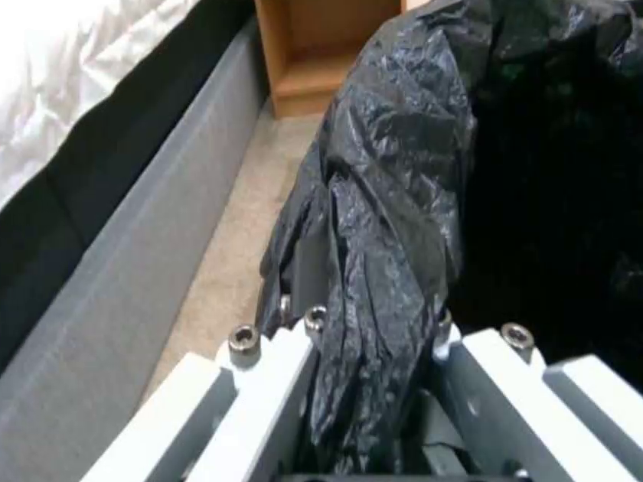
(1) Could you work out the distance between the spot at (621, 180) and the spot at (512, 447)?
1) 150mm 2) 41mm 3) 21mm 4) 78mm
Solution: 1)
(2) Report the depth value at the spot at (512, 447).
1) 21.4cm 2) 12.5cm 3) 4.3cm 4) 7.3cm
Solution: 4)
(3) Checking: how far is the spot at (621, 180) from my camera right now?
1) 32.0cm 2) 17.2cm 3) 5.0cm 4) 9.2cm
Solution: 2)
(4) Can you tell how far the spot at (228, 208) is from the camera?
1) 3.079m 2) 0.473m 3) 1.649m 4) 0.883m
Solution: 4)
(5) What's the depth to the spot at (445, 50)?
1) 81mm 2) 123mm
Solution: 2)
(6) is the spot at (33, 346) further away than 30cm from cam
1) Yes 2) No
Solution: 1)
